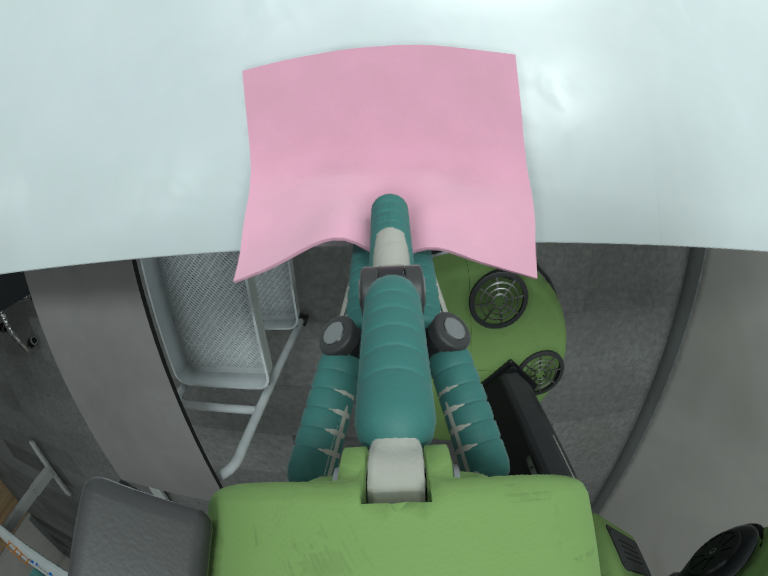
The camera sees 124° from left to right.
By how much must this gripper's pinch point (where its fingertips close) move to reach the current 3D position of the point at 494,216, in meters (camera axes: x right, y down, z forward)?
(0.043, -0.013, 0.009)

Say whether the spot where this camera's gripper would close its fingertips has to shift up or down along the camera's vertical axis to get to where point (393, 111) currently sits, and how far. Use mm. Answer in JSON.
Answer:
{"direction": "up", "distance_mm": 66}

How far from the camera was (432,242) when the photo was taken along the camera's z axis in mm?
123

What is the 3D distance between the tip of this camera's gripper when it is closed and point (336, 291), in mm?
876

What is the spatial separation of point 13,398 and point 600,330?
3215 mm

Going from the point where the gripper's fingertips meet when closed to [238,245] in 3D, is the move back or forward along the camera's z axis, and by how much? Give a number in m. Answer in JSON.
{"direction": "forward", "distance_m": 0.045}

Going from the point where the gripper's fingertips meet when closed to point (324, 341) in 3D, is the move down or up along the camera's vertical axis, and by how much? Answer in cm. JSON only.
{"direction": "down", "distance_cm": 3.3}

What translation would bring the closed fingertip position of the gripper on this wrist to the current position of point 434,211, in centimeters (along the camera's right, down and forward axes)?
(1.7, -1.3, 0.4)

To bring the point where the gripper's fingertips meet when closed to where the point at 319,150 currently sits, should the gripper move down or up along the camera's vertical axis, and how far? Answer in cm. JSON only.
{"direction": "up", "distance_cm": 4.9}

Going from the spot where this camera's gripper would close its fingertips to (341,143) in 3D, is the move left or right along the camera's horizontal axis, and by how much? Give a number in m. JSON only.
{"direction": "left", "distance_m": 0.023}

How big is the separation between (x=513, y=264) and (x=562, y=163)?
72mm

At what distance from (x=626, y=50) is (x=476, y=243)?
0.15m

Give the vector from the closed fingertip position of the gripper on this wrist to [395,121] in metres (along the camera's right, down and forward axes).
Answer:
(0.003, -0.061, 0.021)

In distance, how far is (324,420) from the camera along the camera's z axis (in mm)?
92

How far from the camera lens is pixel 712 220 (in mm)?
164

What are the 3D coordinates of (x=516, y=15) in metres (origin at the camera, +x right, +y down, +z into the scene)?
(0.066, -0.136, 0.131)

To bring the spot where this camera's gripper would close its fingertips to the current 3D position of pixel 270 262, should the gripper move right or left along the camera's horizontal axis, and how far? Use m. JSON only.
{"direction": "left", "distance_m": 0.045}

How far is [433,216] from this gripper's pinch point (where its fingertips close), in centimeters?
2.0

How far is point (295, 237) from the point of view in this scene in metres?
0.13

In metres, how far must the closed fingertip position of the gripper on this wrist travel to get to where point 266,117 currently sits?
0.09
